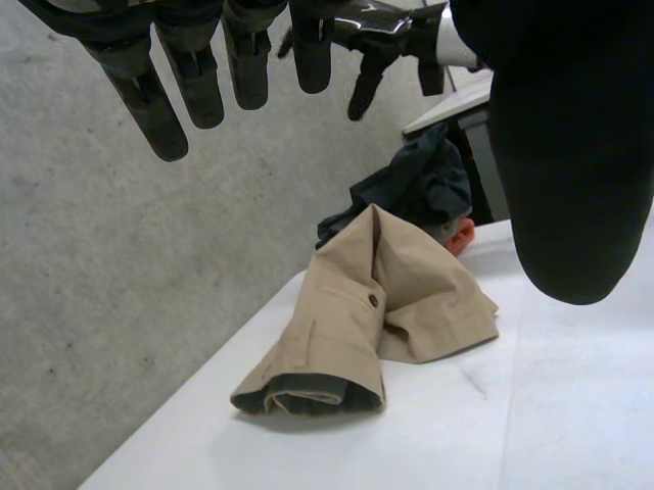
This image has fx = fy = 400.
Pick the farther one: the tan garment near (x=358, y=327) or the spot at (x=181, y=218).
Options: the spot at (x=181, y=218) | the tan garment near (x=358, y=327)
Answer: the spot at (x=181, y=218)
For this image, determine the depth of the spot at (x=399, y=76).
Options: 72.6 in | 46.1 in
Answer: 72.6 in
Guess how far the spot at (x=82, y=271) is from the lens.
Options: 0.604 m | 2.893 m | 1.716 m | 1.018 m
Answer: 0.604 m
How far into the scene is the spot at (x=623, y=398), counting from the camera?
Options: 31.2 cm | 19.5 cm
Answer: 31.2 cm
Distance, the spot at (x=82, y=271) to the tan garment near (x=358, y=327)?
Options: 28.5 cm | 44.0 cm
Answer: 44.0 cm
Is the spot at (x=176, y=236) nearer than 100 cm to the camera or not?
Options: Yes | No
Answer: Yes
